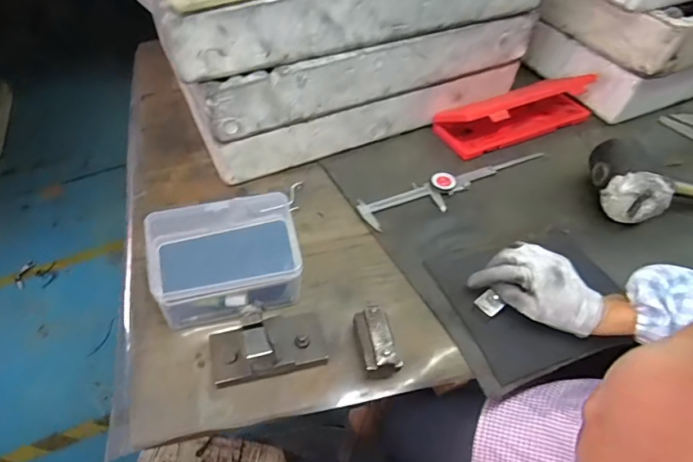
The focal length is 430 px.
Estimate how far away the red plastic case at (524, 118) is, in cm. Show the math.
Edge pixels: (433, 131), (596, 79)
Physical size: about 29.1 cm
Size in pixels = sqrt((596 - 433)^2 + (131 - 79)^2) = 171 px
Depth = focal length * physical size / size in pixels = 430 * 29.1 / 171 = 73.2 cm
